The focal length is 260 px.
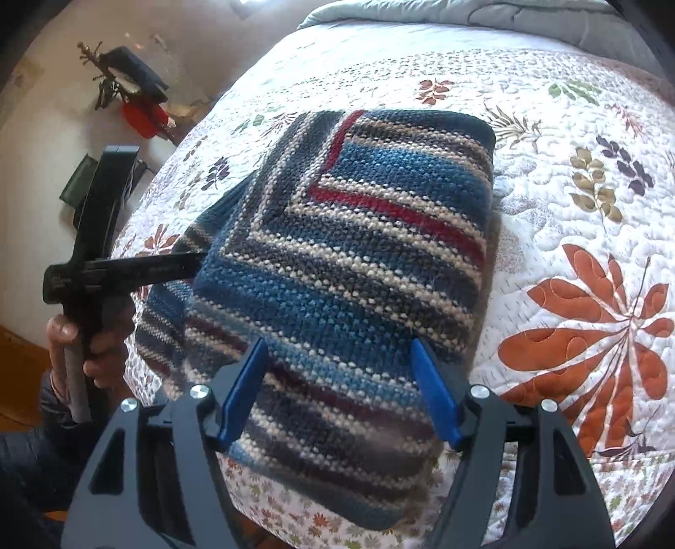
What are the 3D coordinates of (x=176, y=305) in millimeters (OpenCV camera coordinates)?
(-181, 32, 246)

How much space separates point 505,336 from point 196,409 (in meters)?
0.172

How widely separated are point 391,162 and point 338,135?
0.163 ft

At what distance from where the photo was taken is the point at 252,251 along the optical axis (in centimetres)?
15.5

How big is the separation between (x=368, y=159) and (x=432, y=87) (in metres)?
0.285

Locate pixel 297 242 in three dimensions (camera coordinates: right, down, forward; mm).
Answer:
(-24, -20, 148)

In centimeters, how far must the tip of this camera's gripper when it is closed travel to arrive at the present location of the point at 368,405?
3.2

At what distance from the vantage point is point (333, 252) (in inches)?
5.45

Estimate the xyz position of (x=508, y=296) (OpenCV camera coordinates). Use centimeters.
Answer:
(11.6, 1.3, 15.0)

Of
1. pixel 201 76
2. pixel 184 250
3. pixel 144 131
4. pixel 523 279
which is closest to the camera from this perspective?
pixel 523 279

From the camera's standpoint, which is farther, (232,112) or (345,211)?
(232,112)

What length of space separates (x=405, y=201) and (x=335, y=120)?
98 millimetres

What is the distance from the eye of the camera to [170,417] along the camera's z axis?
0.202 ft

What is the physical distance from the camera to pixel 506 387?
13.0 centimetres

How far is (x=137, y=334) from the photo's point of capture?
23.5 cm

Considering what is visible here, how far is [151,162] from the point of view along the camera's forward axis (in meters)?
1.680

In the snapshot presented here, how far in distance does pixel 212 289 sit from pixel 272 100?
1.924 ft

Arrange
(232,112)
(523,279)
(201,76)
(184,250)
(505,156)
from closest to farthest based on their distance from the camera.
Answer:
(523,279) → (505,156) → (184,250) → (232,112) → (201,76)

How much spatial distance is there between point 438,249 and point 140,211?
2.623 ft

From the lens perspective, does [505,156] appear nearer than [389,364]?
No

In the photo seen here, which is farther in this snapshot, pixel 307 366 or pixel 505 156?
pixel 505 156

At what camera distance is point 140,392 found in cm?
28.6

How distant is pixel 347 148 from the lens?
0.535 ft

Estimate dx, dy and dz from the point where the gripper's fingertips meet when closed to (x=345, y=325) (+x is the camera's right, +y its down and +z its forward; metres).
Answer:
(0.002, -0.013, -0.002)

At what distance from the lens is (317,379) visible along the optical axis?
0.122 m

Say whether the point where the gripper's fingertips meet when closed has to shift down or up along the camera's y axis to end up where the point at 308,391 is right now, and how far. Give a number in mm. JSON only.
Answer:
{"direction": "down", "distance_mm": 22}

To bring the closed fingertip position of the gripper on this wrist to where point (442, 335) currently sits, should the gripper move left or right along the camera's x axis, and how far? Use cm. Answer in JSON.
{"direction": "right", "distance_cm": 5.1}
